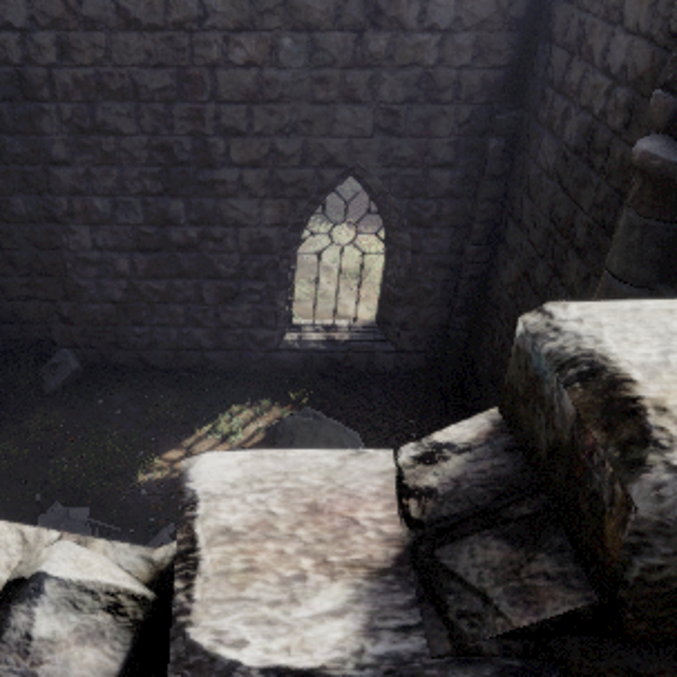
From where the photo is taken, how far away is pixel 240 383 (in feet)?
40.7

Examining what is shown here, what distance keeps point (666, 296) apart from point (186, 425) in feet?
23.7

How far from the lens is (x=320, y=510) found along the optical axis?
2.21 metres

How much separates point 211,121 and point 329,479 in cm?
875

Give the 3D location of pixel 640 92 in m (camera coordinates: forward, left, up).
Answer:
(7.81, -2.91, 2.46)

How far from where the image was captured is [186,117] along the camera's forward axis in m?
10.0

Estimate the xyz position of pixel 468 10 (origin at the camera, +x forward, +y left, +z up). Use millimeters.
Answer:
(9947, -1628, 4362)

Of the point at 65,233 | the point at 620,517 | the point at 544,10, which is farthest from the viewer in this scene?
the point at 65,233

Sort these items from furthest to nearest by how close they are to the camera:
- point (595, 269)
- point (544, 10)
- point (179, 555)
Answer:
point (544, 10)
point (595, 269)
point (179, 555)

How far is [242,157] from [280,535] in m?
9.04

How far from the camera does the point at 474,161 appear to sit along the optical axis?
1115 cm

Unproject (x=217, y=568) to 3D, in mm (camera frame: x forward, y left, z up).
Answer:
(1989, 348, -648)

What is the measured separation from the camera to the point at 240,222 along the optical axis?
1103cm

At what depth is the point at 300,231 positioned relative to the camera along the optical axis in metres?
11.4

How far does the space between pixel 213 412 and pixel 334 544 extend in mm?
9623

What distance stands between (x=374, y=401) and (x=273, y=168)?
173 inches

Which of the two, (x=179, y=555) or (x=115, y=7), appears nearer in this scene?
(x=179, y=555)

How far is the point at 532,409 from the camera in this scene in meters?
2.16

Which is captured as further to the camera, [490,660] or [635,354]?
[635,354]

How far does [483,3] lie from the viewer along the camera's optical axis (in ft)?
32.6

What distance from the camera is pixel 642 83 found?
7775mm

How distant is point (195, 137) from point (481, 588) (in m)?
9.32

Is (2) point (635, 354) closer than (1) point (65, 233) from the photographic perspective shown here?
Yes
